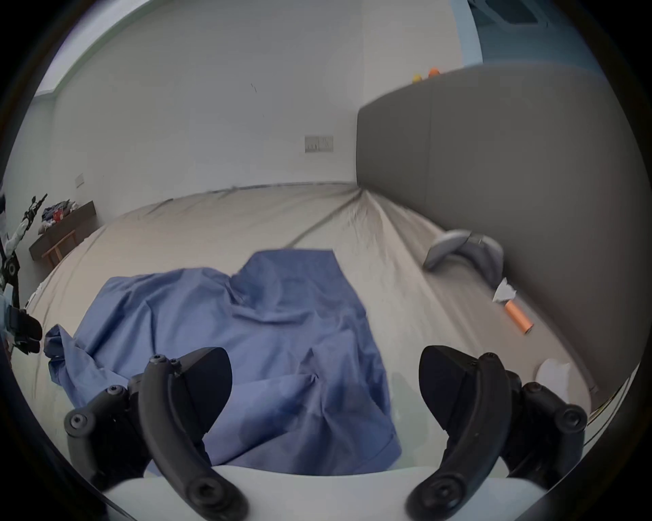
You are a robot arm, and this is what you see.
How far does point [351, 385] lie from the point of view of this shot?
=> It's about 126 mm away.
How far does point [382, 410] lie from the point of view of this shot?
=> It's about 141 mm away.
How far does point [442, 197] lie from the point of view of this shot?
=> It's about 471 mm away.
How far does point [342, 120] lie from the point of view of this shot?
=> It's about 1003 mm away.
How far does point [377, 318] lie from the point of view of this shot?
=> It's about 257 mm away.
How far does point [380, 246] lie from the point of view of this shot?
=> It's about 437 mm away.
